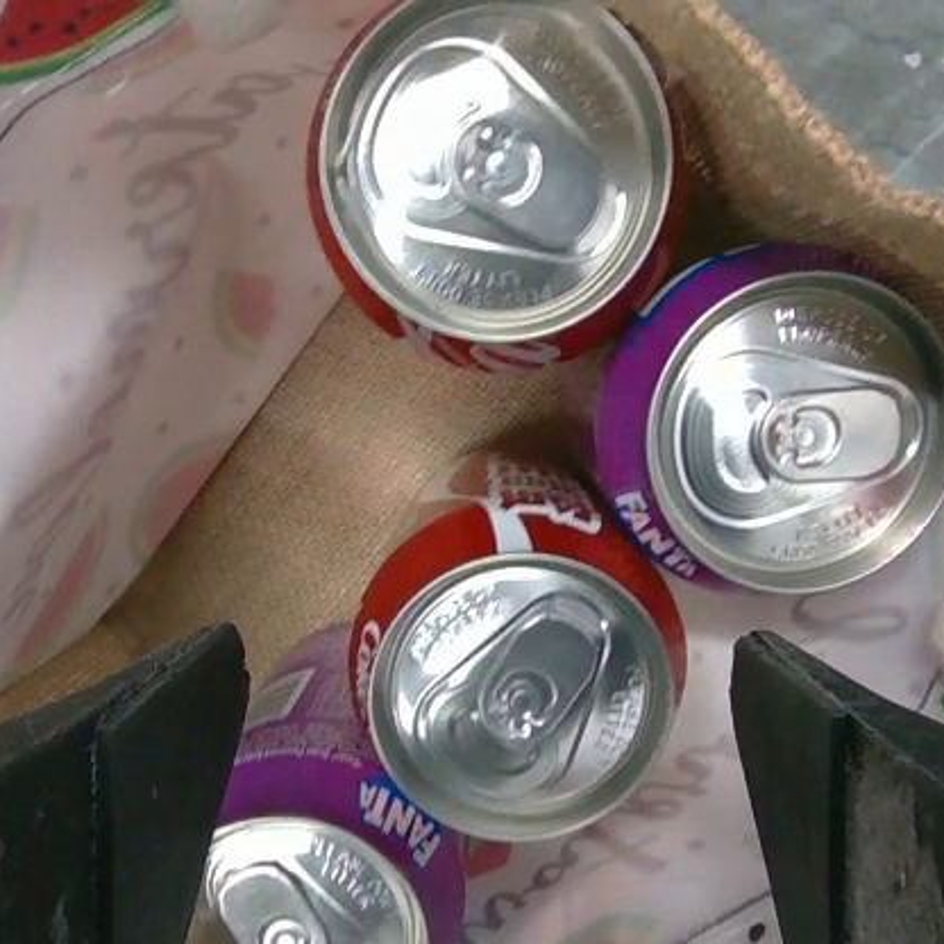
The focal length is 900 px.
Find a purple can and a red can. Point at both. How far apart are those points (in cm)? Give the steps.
Purple can: pixel (781, 414), depth ~ 14.8 cm
Red can: pixel (498, 175), depth ~ 13.7 cm
Difference in the image plane ~ 5.9 cm
Depth difference = 14.8 - 13.7 = 1.1 cm
Total distance = sqrt(difference in the image plane**2 + depth difference**2) = sqrt(5.9**2 + 1.1**2) = 6.0 cm
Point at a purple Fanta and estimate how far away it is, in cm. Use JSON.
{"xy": [307, 761], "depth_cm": 17.4}
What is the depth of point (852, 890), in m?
0.10
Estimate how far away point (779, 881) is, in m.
0.12
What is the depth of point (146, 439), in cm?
20.2
